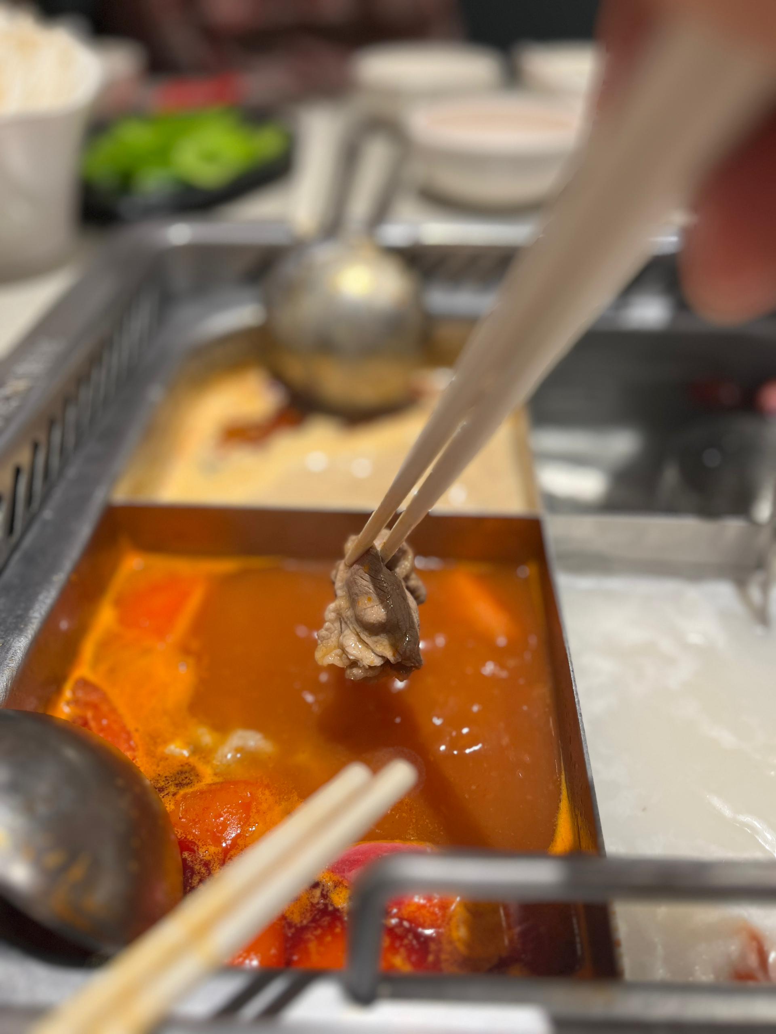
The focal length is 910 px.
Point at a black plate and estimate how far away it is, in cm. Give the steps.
Pixel: (179, 196)
Opposite edges: (84, 213), (289, 168)
Size in the image = sqrt((289 - 84)^2 + (213 - 168)^2) = 210 px
Actual size ≈ 15.0 cm
Distance = focal length * actual size / size in the image = 910 * 15.0 / 210 = 65.0 cm
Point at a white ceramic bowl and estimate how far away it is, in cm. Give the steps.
Pixel: (494, 147)
Opposite edges: (413, 153), (578, 141)
Size in the image = sqrt((578 - 413)^2 + (153 - 141)^2) = 165 px
Actual size ≈ 12.0 cm
Distance = focal length * actual size / size in the image = 910 * 12.0 / 165 = 66.2 cm
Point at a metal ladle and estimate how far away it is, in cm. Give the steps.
Pixel: (350, 298)
Opposite edges: (337, 412), (368, 132)
Size in the image = sqrt((368 - 337)^2 + (412 - 132)^2) = 282 px
Actual size ≈ 17.0 cm
Distance = focal length * actual size / size in the image = 910 * 17.0 / 282 = 54.9 cm
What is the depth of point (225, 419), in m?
0.572
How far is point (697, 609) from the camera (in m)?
0.458
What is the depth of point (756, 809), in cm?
38.4
